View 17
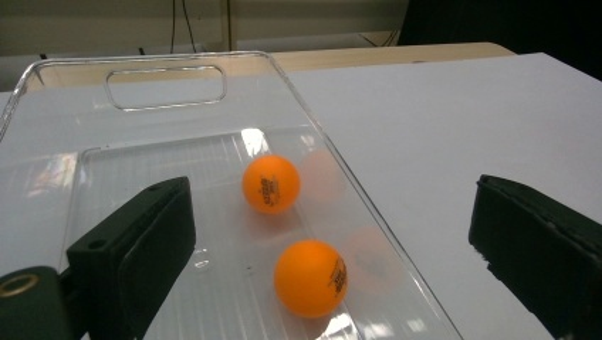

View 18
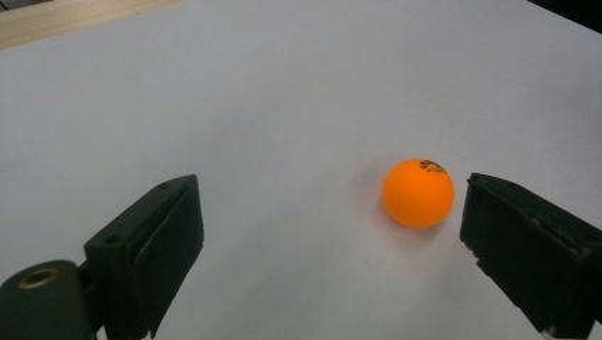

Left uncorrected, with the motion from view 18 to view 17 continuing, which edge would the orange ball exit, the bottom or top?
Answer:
bottom
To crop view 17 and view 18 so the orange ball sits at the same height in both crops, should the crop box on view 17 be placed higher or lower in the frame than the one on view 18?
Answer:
lower
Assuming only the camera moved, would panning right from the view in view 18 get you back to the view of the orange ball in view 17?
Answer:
yes
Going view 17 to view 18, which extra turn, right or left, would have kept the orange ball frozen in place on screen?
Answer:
right
